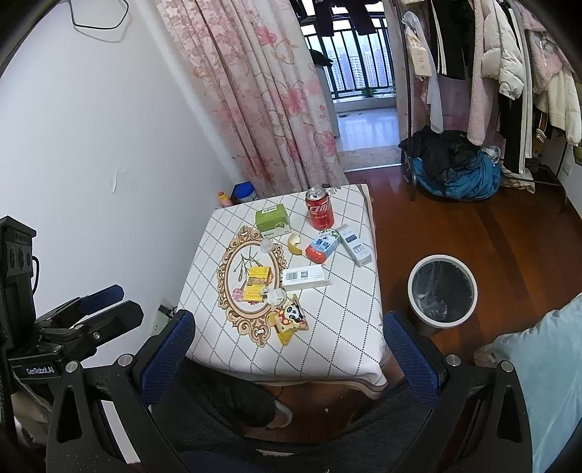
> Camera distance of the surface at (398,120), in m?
1.11 m
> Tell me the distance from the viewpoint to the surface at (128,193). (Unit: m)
0.63 m
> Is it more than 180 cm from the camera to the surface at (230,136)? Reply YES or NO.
NO
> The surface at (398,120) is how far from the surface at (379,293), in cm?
119 cm
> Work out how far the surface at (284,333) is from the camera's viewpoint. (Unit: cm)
46 cm
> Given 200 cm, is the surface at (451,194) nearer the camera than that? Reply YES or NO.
YES
